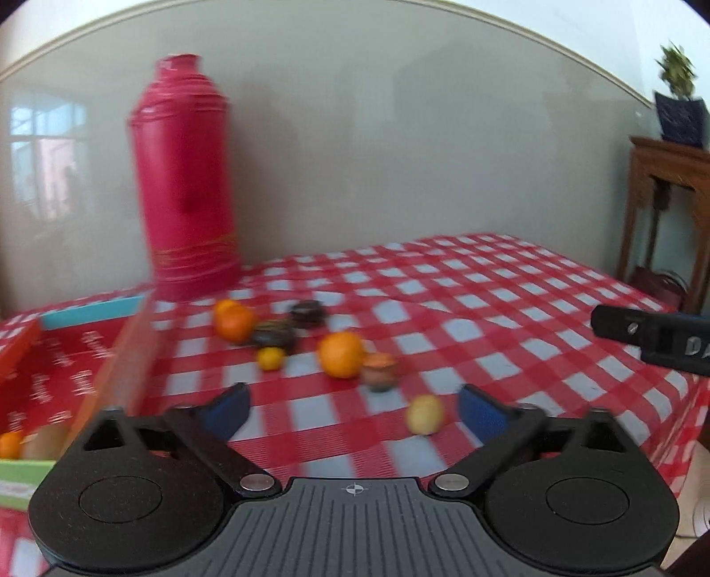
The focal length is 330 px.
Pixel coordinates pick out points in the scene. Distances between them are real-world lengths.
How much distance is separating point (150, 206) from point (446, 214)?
0.55 meters

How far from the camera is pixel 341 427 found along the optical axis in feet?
0.72

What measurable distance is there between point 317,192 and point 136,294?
36.1cm

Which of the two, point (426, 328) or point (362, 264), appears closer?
point (426, 328)

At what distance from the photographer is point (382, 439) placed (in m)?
0.21

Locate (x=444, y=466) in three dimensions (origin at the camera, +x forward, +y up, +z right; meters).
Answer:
(0.182, -0.099, 0.056)

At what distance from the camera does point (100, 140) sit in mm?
403

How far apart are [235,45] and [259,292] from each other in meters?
0.44

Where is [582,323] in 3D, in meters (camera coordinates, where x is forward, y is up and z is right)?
(0.322, -0.020, 0.269)

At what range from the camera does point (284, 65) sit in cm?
45.8

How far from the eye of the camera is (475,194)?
2.170 ft

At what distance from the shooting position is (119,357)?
20.8 centimetres

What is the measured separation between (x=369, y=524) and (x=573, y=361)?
0.974 feet

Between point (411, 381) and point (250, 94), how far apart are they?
52.1 cm

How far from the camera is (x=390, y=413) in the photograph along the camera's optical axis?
231 millimetres

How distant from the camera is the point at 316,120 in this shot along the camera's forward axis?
1.694 ft

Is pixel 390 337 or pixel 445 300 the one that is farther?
pixel 445 300

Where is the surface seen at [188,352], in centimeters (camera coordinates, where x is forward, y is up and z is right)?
(31.2, -4.8, -17.1)

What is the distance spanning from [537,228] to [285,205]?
62.9 cm

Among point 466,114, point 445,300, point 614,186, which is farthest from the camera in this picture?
point 614,186

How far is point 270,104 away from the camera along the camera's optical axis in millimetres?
482

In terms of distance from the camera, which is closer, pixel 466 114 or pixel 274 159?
pixel 274 159

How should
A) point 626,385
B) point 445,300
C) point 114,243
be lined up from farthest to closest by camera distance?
1. point 114,243
2. point 445,300
3. point 626,385
